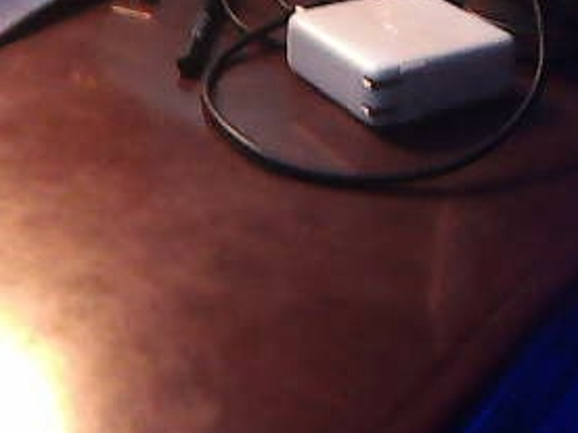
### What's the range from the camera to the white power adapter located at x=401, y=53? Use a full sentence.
From the viewpoint of this photo, the white power adapter located at x=401, y=53 is 0.416 metres away.

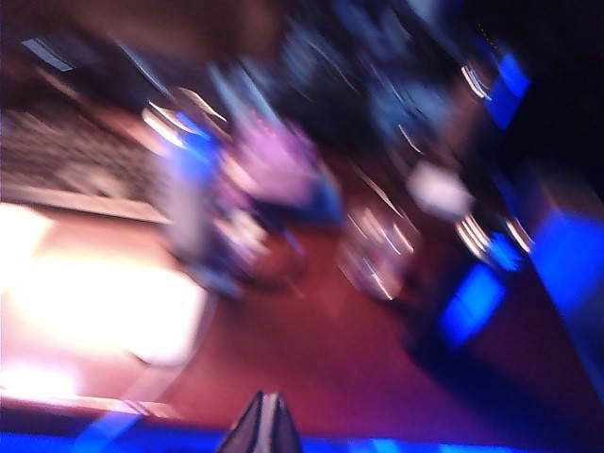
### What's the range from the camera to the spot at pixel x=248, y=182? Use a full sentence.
From the viewpoint of this photo, the spot at pixel x=248, y=182 is 0.634 metres away.

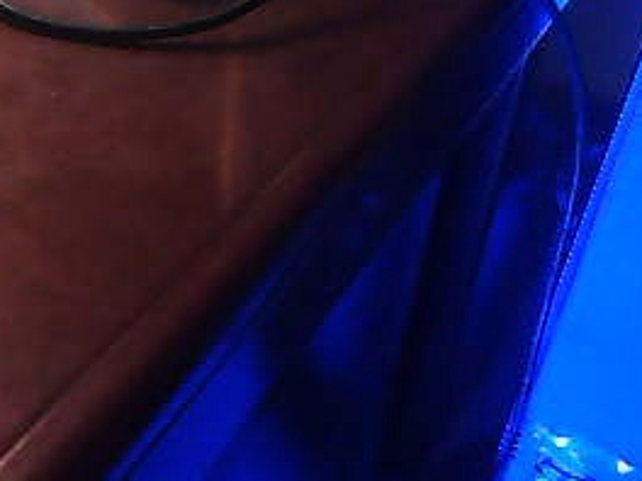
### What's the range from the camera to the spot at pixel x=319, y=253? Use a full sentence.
From the viewpoint of this photo, the spot at pixel x=319, y=253 is 0.325 metres away.

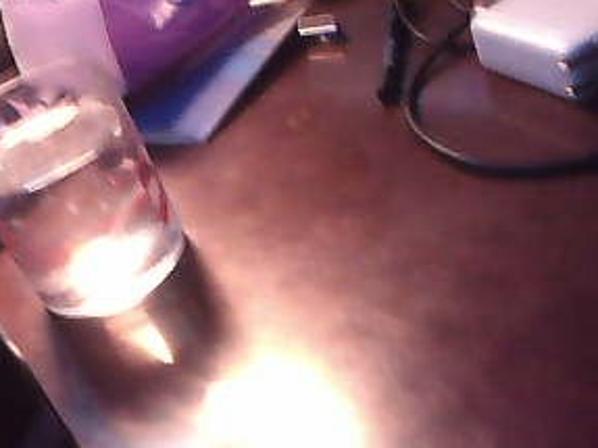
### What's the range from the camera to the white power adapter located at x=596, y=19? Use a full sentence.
From the viewpoint of this photo, the white power adapter located at x=596, y=19 is 0.415 metres away.

